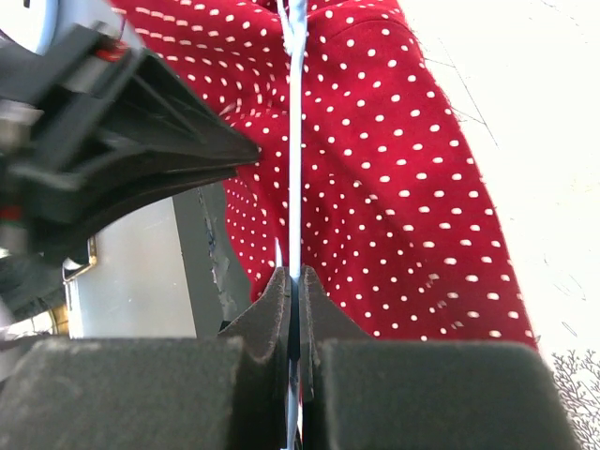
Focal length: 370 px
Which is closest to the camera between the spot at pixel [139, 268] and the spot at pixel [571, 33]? spot at pixel [571, 33]
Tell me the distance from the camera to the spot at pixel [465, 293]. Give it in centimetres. 18.4
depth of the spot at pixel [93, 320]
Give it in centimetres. 61.2
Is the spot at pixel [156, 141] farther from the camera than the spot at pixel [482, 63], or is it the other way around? spot at pixel [482, 63]
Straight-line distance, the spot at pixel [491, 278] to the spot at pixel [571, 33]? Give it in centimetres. 12.5
